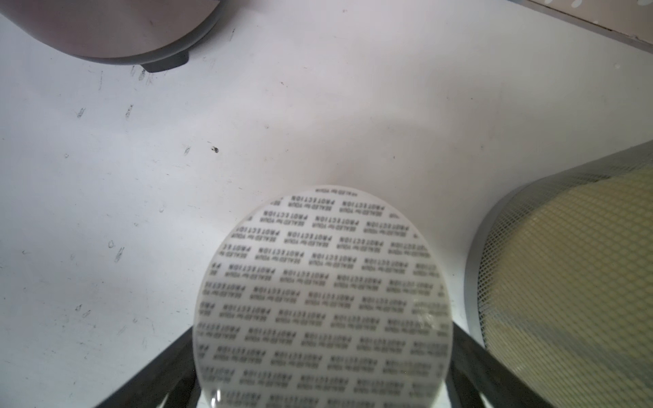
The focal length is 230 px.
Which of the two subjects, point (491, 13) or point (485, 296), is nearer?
point (485, 296)

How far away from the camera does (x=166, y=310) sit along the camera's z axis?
0.182m

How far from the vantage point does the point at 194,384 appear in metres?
0.082

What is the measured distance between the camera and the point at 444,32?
24.2cm

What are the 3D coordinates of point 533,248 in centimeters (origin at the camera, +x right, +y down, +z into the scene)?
(13.5, 2.9, 14.8)

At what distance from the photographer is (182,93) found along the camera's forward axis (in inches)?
8.33

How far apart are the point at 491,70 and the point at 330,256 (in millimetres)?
279

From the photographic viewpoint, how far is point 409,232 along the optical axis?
7.8cm

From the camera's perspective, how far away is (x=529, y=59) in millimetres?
245

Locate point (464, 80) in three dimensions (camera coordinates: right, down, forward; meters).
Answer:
(0.143, -0.116, 0.235)

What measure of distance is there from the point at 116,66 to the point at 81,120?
5.5 cm

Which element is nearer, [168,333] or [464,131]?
[168,333]

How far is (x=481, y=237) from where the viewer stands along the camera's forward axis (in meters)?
0.201

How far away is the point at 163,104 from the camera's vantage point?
0.209 metres

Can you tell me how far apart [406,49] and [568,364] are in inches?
10.10

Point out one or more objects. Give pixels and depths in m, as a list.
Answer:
- lidded jar (323, 300): 0.070 m

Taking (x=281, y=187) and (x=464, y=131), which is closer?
(x=281, y=187)

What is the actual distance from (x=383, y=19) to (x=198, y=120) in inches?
8.25
